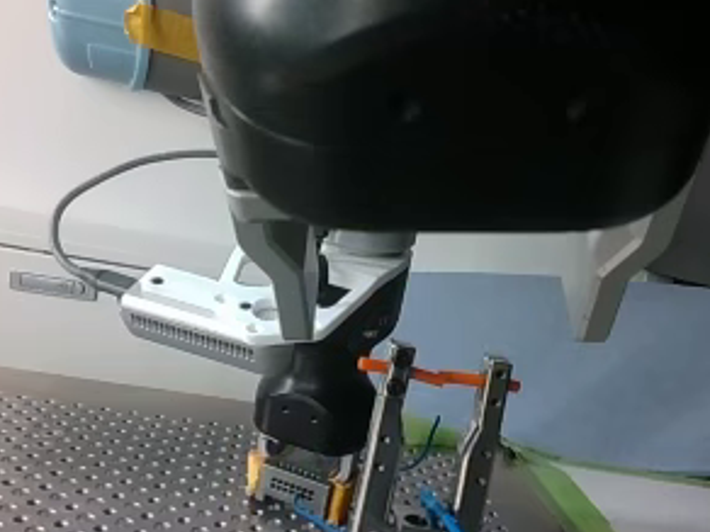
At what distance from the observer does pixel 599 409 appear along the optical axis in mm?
779

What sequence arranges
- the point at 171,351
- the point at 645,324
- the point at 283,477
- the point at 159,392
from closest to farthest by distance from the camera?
1. the point at 283,477
2. the point at 159,392
3. the point at 645,324
4. the point at 171,351

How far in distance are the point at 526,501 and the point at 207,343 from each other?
1.036 ft

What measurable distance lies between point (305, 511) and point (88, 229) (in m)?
0.889

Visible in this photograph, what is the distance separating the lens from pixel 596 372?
0.859 metres

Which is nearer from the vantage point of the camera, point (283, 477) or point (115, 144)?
point (283, 477)

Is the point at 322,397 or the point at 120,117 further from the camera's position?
the point at 120,117

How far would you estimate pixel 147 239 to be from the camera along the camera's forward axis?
122.8cm

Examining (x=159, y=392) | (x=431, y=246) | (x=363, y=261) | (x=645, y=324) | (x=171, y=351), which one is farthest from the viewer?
(x=431, y=246)

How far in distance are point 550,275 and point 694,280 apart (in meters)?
0.233

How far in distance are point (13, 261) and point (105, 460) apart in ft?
2.174

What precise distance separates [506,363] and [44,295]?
1.001 metres

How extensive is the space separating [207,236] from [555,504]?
0.905 metres

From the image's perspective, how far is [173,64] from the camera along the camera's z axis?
0.344m

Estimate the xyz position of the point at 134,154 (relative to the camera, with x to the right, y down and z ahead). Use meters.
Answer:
(-0.367, -0.187, 1.263)

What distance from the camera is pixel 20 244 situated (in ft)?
3.448

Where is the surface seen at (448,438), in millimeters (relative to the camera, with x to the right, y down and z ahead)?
(80, 149, 628)

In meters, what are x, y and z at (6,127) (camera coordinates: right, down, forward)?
(-0.562, -0.223, 1.233)

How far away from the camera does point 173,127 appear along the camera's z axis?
4.129 feet

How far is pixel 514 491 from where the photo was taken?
21.68 inches

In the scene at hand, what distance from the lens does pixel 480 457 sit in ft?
0.586

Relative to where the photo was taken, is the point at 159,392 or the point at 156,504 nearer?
the point at 156,504

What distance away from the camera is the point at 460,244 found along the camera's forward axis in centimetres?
124.2
